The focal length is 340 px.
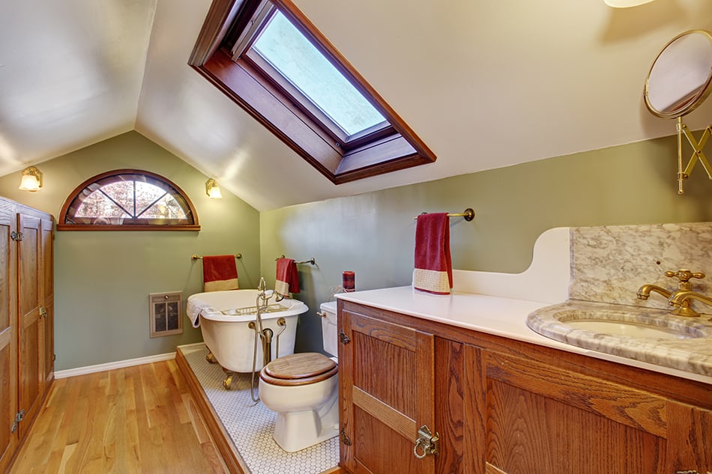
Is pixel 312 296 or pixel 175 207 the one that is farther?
pixel 175 207

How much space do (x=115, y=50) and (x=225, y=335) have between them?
1.97 m

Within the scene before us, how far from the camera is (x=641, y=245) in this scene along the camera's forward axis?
3.64 ft

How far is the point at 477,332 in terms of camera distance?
3.28 ft

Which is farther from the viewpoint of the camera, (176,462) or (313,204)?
(313,204)

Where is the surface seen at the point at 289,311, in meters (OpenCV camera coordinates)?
(-0.53, 0.60, 2.72)

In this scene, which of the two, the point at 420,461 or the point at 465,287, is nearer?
the point at 420,461

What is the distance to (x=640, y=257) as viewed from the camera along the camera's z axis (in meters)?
1.11

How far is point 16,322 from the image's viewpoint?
1.99 meters

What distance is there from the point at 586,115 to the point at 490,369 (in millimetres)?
918

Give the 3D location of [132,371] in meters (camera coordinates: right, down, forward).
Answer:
(-2.21, 1.33, 3.35)

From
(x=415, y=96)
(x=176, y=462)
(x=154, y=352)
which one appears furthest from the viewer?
(x=154, y=352)

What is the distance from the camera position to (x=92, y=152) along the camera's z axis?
3311 millimetres

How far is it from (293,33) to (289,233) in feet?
6.32

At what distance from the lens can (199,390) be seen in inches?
106

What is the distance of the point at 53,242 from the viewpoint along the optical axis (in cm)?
311

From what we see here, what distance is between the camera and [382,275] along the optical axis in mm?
2227

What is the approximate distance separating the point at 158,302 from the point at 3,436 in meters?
1.92

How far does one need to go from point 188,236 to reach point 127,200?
68cm

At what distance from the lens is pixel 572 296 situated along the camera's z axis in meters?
1.27

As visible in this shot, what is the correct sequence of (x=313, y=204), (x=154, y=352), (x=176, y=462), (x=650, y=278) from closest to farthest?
(x=650, y=278), (x=176, y=462), (x=313, y=204), (x=154, y=352)

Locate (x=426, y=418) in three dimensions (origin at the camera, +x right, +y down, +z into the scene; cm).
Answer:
(23, 61, 113)

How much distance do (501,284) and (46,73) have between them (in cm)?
248
